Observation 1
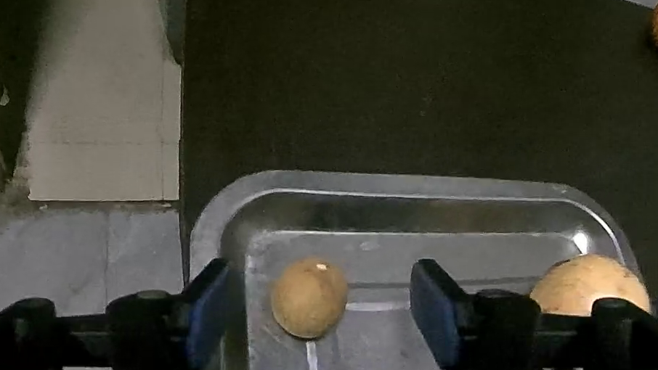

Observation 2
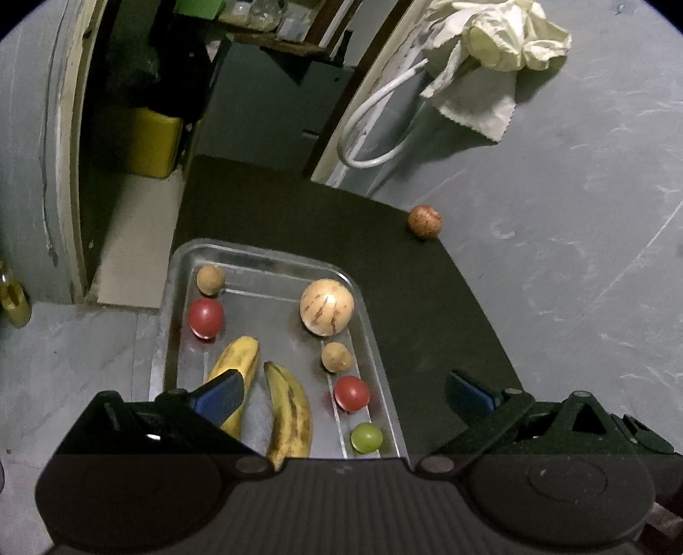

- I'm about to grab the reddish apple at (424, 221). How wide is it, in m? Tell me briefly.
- Something like 0.068 meters.
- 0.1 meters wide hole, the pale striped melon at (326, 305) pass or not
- yes
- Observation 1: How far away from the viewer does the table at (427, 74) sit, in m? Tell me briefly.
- About 0.307 meters from the camera.
